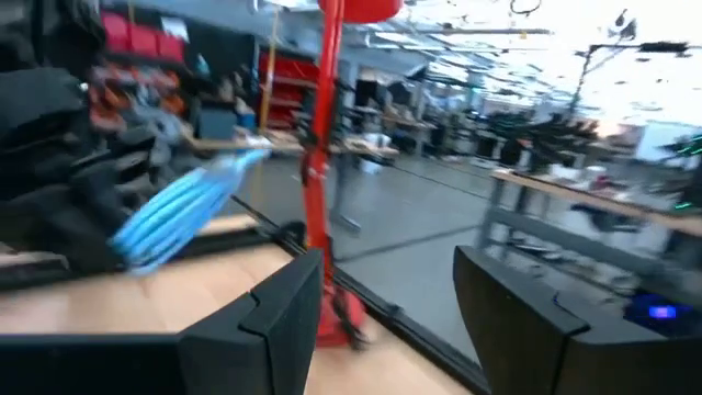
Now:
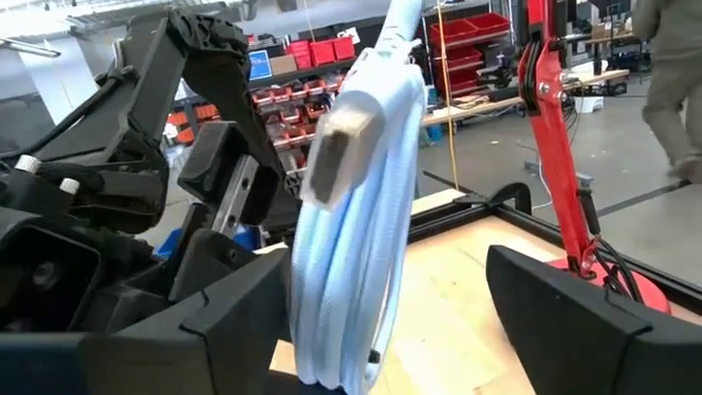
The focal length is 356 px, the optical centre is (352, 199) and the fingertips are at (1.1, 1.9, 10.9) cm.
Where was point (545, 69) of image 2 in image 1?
[315, 161]
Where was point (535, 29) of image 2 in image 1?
[314, 137]
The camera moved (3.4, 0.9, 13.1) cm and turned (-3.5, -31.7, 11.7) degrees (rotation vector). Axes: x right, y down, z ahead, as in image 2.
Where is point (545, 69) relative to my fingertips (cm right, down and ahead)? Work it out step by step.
Same point in image 1: (315, 161)
Lens distortion: small
With the camera's turn undone = (315, 161) rotated by (3.5, 31.7, -11.7) degrees = (512, 121)
Parallax in y = 121 - 69 = 52 px
Pixels from centre = 121 - 199 = -78 px
Depth = (focal length * move down - pixels from centre * move ahead) / parallax = (356 * 0.9 - (-78) * 13.1) / 52 = (320.4 - (-1021.8)) / 52 = 1342.2 / 52 = 25.8 cm
Right of the camera ≈ 14.2 cm
Down from the camera ≈ -9.6 cm
Offset = (right, down, depth) - fingertips = (14.2, -9.6, 25.8) - (1.1, 1.9, 10.9) = (13.1, -11.5, 14.9) cm
Between the fingers? no
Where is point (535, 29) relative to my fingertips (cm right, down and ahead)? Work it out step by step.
Same point in image 1: (314, 137)
Lens distortion: small
With the camera's turn undone = (314, 137) rotated by (3.5, 31.7, -11.7) degrees = (505, 95)
Parallax in y = 95 - 29 = 66 px
Pixels from centre = 95 - 199 = -104 px
Depth = (focal length * move down - pixels from centre * move ahead) / parallax = (356 * 0.9 - (-104) * 13.1) / 66 = (320.4 - (-1362.4)) / 66 = 1682.8 / 66 = 25.5 cm
Right of the camera ≈ 13.3 cm
Down from the camera ≈ -12.4 cm
Offset = (right, down, depth) - fingertips = (13.3, -12.4, 25.5) - (1.1, 1.9, 10.9) = (12.2, -14.3, 14.6) cm
Between the fingers? no
